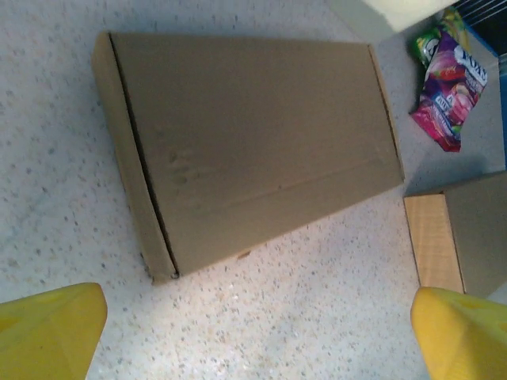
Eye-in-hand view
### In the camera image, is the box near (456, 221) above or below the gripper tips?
above

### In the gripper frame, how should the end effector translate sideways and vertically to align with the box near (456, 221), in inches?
right 10.1 inches, then down 5.6 inches

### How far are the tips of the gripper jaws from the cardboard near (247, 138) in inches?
6.2 inches

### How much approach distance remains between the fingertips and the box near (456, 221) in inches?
10.6 inches

